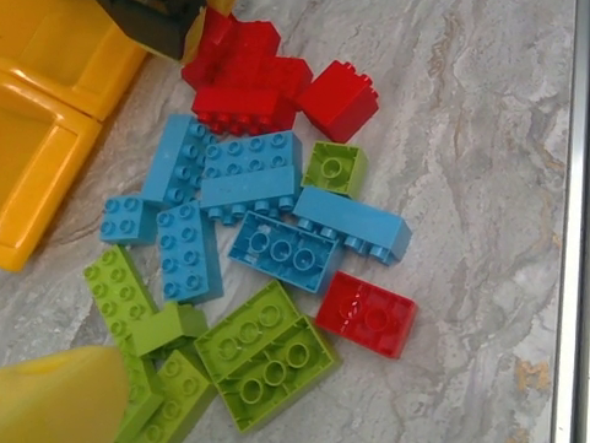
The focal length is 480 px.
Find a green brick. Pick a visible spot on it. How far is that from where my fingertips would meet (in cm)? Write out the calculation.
Where the fingertips would meet: at (362, 374), depth ≈ 9.3 cm
Green brick: at (337, 165), depth ≈ 30.1 cm
Ahead = object depth − fingertip depth = 30.1 − 9.3 = 20.8 cm
Right of the fingertips ≈ -1.2 cm
Down from the fingertips ≈ -5.3 cm
Distance = √(ahead² + right² + down²) = √(20.8² + (-1.2)² + (-5.3)²) = 21.5 cm
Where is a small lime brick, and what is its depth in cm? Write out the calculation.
Location: (124, 302)
Edges: (97, 304), (142, 281)
Span in the image = √((142 − 97)² + (304 − 281)²) = 51 px
Real span ≈ 3.4 cm
Distance = focal length × real span ÷ span in the image = 480 × 3.4 ÷ 51 = 32.0 cm
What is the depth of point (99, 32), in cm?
42.8
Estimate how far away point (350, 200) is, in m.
0.274
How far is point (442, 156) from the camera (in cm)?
30.2
